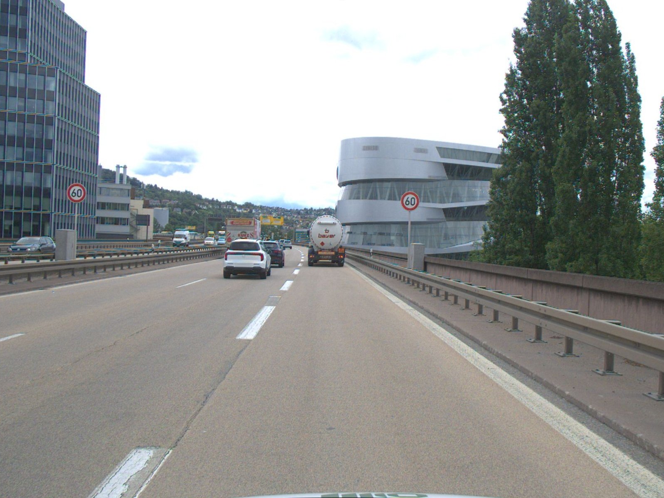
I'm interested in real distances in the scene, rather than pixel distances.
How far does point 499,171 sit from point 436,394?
43951 mm

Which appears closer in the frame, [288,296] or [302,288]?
[288,296]

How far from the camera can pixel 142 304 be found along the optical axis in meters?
16.9

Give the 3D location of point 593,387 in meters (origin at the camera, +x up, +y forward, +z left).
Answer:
(-1.42, 7.15, -2.79)

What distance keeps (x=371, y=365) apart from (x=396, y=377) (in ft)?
2.35

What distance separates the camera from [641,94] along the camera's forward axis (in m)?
35.7

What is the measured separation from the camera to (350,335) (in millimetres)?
11736

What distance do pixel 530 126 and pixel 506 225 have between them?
6.92 m

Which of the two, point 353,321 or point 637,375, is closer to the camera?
point 637,375

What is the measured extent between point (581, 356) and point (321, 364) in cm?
359

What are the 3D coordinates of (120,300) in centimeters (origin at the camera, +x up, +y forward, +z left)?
(-132, 1813, 568)

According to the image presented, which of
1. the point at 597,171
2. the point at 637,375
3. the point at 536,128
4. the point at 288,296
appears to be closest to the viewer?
the point at 637,375

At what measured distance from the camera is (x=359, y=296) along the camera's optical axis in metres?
20.4

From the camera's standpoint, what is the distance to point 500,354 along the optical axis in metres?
9.78

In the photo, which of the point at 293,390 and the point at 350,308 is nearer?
the point at 293,390

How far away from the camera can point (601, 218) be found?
117 ft

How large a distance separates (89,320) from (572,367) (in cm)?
913

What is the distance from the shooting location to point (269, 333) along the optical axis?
11.8 meters

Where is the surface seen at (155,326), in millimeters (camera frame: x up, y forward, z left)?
(-1379, 12511, 3276)

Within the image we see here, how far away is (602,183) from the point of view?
35516 millimetres

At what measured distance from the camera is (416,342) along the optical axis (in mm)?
10930

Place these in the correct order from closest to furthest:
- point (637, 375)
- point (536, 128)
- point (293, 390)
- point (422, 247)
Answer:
point (293, 390), point (637, 375), point (422, 247), point (536, 128)

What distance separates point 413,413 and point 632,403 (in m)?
2.14
